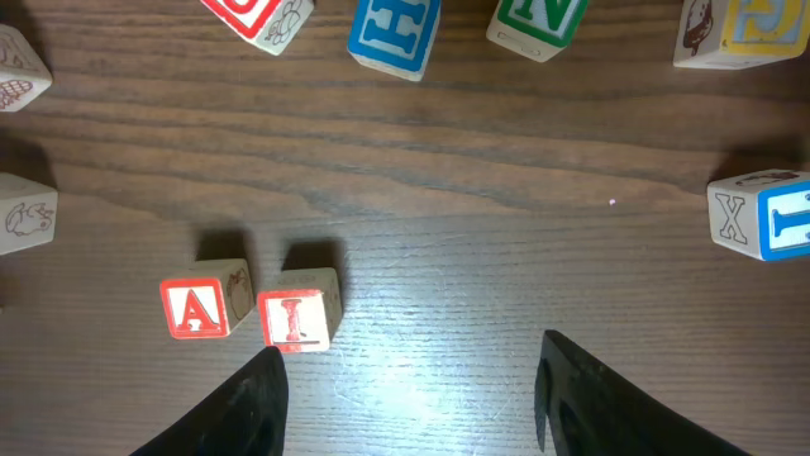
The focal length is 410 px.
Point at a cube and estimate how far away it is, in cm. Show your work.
Position in the image: (299, 305)
Opposite edges: (297, 269), (303, 352)
Apparent size = √((303 − 297)² + (352 − 269)²) = 83 px
True size ≈ 4.0 cm
Depth = focal length × true size / apparent size = 410 × 4.0 / 83 = 19.8 cm
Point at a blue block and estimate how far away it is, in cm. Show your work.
Position in the image: (395, 23)
Opposite edges: (354, 20), (432, 40)
Apparent size = √((432 − 354)² + (40 − 20)²) = 81 px
True size ≈ 3.1 cm
Depth = focal length × true size / apparent size = 410 × 3.1 / 81 = 15.7 cm
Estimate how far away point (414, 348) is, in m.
0.216
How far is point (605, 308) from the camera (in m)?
0.204
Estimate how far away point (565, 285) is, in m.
0.203
